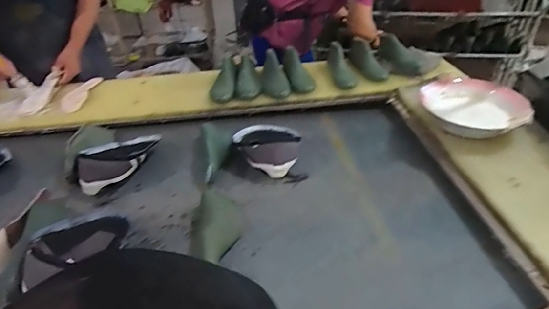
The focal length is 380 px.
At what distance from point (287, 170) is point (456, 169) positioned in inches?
15.09

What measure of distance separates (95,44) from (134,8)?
142.2 centimetres

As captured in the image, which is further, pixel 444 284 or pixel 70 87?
pixel 70 87

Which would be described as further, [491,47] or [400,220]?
[491,47]

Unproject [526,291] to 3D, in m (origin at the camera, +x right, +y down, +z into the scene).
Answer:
(0.426, 0.231, 0.645)

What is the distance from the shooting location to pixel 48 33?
1331mm

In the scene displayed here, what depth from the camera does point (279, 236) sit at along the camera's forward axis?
0.783 m

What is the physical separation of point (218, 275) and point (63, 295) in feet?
0.423

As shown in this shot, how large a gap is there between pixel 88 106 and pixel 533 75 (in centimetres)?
127.3

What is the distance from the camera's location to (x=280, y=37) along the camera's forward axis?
143.4cm

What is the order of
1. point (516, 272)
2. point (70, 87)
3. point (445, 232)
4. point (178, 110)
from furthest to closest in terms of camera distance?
point (70, 87)
point (178, 110)
point (445, 232)
point (516, 272)

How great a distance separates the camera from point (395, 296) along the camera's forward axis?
0.687m

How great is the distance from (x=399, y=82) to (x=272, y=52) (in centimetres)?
40.4

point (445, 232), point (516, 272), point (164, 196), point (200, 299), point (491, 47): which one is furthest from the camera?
point (491, 47)

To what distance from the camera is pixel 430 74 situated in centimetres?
119.0

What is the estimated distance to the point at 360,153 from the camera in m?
0.999

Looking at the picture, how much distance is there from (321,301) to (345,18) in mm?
1432

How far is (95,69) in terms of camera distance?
1.478 metres

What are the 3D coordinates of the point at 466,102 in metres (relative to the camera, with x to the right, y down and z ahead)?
(0.504, -0.136, 0.999)

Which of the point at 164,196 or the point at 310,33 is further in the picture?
the point at 310,33

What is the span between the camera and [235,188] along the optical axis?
2.944ft

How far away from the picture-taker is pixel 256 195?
34.57 inches

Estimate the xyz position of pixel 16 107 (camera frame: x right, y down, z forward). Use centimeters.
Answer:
(-79.4, -14.4, 117.5)
